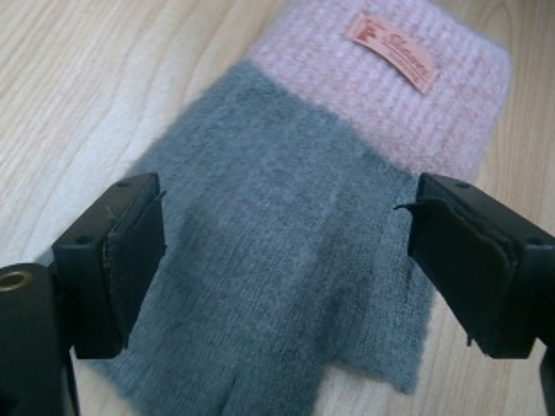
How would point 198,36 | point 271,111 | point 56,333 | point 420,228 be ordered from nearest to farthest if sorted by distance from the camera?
point 56,333 → point 420,228 → point 271,111 → point 198,36

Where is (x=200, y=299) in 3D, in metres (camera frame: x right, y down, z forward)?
(-0.023, 0.027, 0.112)

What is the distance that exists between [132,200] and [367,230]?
2.76 inches

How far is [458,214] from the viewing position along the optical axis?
84 millimetres

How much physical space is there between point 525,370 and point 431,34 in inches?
4.75

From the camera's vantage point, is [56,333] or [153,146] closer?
[56,333]

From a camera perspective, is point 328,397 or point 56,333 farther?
point 328,397

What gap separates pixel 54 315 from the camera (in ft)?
0.19

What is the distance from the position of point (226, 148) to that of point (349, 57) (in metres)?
0.05

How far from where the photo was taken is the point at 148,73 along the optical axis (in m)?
0.15

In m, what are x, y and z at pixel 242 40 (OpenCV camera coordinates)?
(-0.015, -0.071, 0.162)

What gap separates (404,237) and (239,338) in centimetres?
5.9

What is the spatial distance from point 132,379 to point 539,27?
233 mm

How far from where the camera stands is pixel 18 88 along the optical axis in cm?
14.0

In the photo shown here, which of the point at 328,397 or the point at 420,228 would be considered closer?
the point at 420,228

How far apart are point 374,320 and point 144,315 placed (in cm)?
6.8

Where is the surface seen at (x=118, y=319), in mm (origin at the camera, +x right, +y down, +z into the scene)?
(-30, 21, 71)

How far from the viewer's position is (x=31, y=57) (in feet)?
0.47

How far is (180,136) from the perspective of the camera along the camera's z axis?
12.2 cm

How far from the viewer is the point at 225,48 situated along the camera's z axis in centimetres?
15.9

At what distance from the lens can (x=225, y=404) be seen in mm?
107

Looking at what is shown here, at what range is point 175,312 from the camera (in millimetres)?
113

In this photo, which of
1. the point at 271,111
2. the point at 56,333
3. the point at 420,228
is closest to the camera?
the point at 56,333
